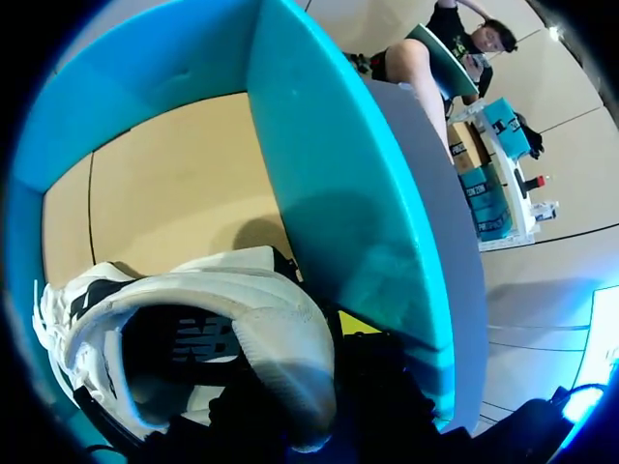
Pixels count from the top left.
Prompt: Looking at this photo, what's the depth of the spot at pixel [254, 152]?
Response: 17.4 cm

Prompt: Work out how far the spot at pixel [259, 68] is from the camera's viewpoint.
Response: 11.8 cm

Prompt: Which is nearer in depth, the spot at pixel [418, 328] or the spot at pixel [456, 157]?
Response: the spot at pixel [418, 328]

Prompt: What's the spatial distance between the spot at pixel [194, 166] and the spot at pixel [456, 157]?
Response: 122.7 cm

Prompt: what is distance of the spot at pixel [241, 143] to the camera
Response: 17.0 cm

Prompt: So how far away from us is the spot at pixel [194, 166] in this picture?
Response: 15.3 cm

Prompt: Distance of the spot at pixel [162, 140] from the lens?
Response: 14.1 cm

